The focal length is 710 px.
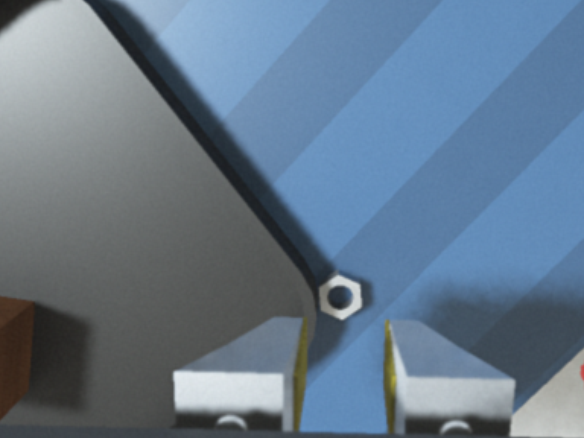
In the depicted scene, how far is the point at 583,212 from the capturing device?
0.217 metres

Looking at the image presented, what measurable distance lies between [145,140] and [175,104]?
0.054 ft

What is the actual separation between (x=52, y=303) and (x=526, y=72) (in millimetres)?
165

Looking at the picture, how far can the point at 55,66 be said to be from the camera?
21.5 cm

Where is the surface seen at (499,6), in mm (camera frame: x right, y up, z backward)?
(62, 63, -205)

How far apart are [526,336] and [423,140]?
7.4 centimetres

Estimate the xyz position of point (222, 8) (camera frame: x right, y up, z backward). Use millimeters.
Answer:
(-20, 62, -211)

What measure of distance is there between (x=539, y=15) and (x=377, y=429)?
0.143 meters

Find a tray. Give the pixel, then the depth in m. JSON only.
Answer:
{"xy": [66, 203], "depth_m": 0.224}

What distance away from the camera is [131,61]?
200 mm

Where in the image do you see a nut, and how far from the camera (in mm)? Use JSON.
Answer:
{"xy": [339, 307], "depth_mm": 224}

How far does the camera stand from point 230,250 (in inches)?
8.82

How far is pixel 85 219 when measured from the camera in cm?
22.5

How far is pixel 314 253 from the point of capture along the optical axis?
226 millimetres

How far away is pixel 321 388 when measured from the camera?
23.6cm

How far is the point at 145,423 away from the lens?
0.239m
